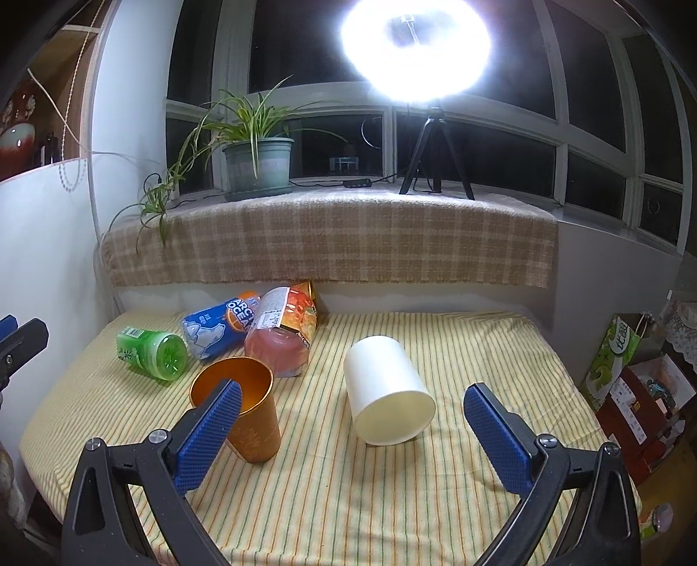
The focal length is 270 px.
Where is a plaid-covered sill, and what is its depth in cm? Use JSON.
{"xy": [332, 239], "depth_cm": 40.8}
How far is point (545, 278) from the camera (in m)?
0.403
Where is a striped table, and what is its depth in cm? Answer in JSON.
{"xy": [304, 501], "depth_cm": 18.7}
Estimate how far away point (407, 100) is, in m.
0.884
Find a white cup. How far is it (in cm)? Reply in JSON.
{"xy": [387, 389], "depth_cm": 21.5}
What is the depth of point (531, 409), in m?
0.257
